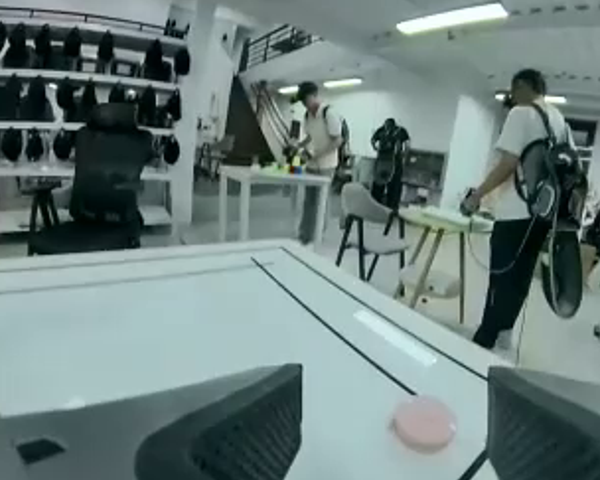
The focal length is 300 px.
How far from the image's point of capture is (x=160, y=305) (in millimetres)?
387

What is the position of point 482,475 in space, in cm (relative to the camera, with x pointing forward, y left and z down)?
(15.9, -11.9, 17.7)

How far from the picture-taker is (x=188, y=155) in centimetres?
334.6

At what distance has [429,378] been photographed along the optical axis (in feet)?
0.886

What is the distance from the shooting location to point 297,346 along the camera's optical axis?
0.327 meters

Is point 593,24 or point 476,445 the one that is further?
point 593,24

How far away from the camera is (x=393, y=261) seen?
2820 millimetres

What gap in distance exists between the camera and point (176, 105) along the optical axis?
2721 millimetres

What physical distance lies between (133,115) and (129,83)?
1.158m

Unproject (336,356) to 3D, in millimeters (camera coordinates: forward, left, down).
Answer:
(311, -35, 125)

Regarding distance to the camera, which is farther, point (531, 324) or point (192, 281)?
point (531, 324)

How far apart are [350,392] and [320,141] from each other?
2711 millimetres

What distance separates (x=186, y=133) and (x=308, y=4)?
90.10 inches

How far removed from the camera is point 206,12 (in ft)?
9.758

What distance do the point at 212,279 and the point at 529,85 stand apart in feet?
5.741

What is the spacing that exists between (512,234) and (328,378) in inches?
54.55

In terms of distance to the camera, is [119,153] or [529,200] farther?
[119,153]

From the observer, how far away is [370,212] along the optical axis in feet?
7.023

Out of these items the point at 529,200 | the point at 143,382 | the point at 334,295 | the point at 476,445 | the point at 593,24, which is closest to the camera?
the point at 476,445

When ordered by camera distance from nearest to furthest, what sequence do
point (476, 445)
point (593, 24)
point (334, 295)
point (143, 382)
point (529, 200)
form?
point (476, 445) → point (143, 382) → point (334, 295) → point (529, 200) → point (593, 24)

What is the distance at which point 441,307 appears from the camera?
2.070m

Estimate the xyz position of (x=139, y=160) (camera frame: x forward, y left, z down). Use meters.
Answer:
(1.802, 1.001, -0.461)

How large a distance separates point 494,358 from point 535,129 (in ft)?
4.443
